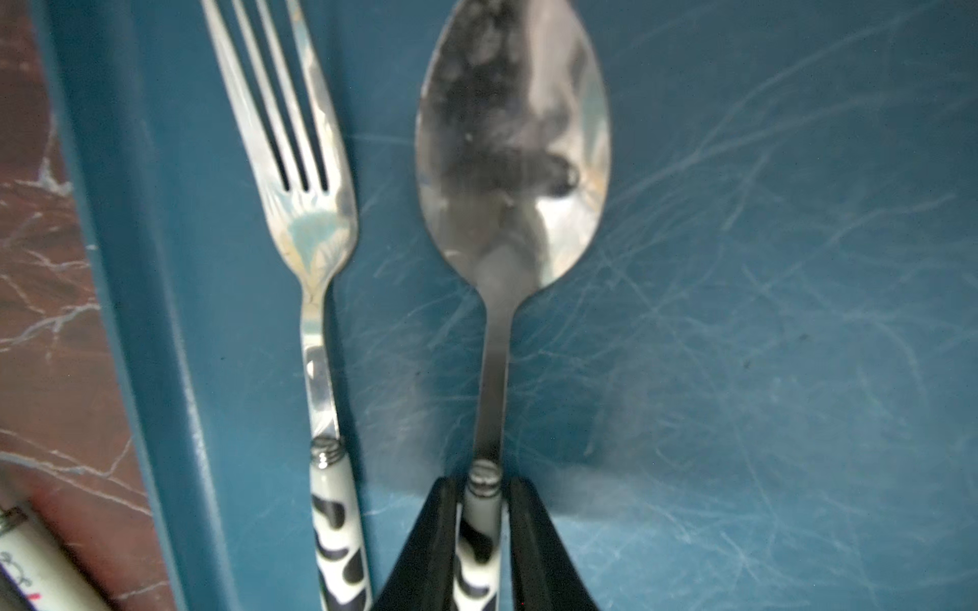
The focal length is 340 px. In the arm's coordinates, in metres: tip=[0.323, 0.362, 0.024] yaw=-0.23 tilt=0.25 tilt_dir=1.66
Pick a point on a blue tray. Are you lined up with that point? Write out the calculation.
Blue tray: at (741, 425)
Where the gripper would land: (484, 497)
Gap right in the picture ~ 0.065 m
Gap up in the picture ~ 0.024 m
Picture right, in the arm's axes = (cos(yaw), sin(yaw)) = (cos(-0.23), sin(-0.23)) = (0.974, -0.228)
Picture up, in the arm's axes = (-sin(yaw), cos(yaw)) = (0.228, 0.974)
Move = gap right * picture right + gap up * picture up = 0.065 * (0.974, -0.228) + 0.024 * (0.228, 0.974) = (0.069, 0.009) m
Goal = tip + move = (0.323, 0.362) + (0.069, 0.009) = (0.392, 0.371) m
Distance to move = sqrt(0.069**2 + 0.009**2) = 0.070 m
Lined up (within 0.02 m)? 0.070 >= 0.02, so no
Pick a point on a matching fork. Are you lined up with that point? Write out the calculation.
Matching fork: at (300, 168)
Where the gripper would land: (484, 497)
Gap right in the picture ~ -0.042 m
Gap up in the picture ~ 0.080 m
Picture right, in the arm's axes = (cos(yaw), sin(yaw)) = (cos(-0.23), sin(-0.23)) = (0.974, -0.228)
Picture up, in the arm's axes = (-sin(yaw), cos(yaw)) = (0.228, 0.974)
Move = gap right * picture right + gap up * picture up = -0.042 * (0.974, -0.228) + 0.080 * (0.228, 0.974) = (-0.023, 0.087) m
Goal = tip + move = (0.323, 0.362) + (-0.023, 0.087) = (0.300, 0.449) m
Distance to move = sqrt((-0.023)**2 + 0.087**2) = 0.090 m
Lined up (within 0.02 m)? 0.090 >= 0.02, so no
